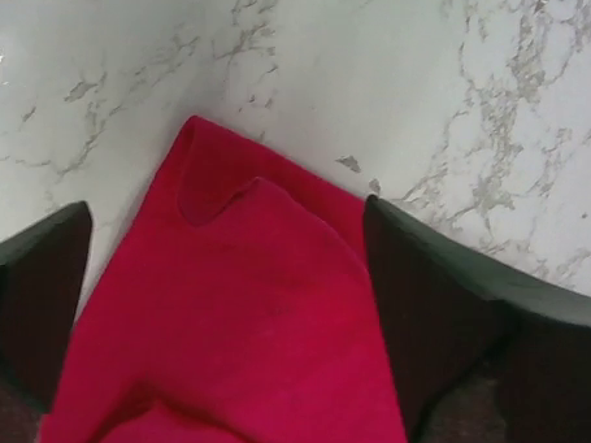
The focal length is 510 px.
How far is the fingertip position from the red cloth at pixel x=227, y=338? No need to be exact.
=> Approx. 12 cm.
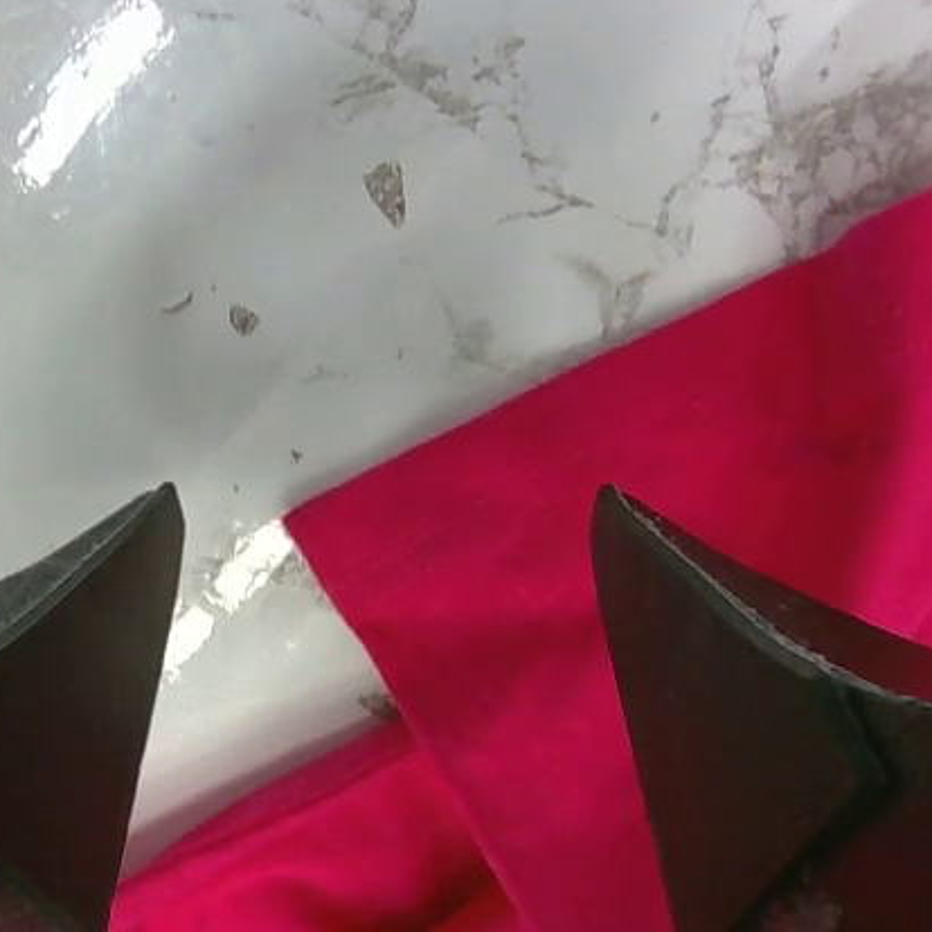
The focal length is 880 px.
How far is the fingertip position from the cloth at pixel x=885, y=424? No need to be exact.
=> Approx. 9 cm.
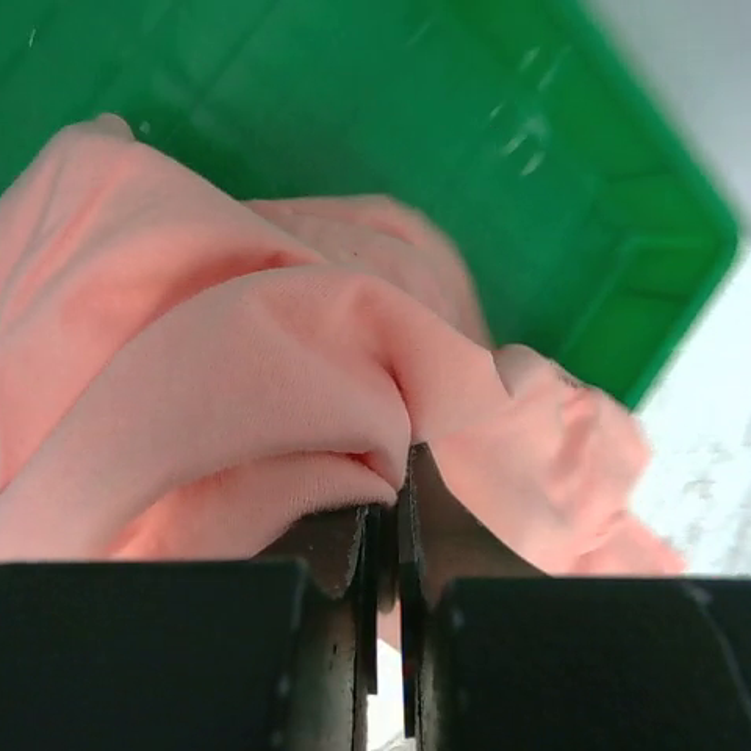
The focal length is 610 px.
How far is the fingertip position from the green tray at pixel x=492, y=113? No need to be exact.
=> Approx. 22 cm.
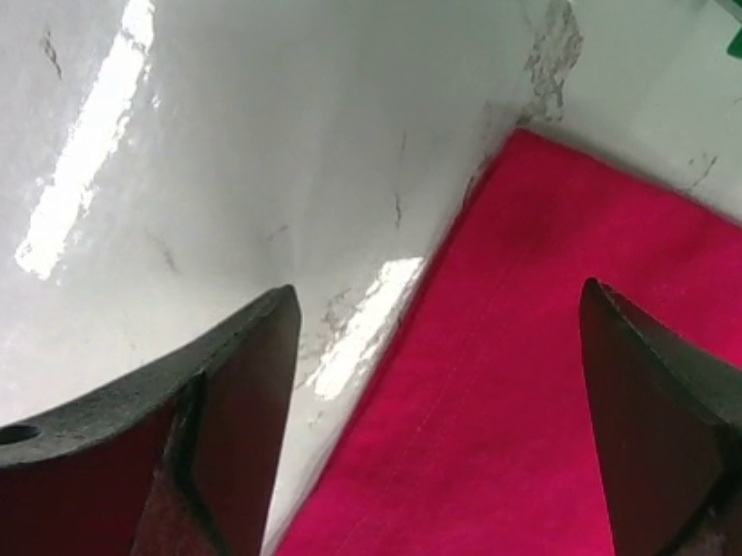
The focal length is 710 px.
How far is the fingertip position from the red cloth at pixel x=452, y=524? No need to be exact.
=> Approx. 8 cm.
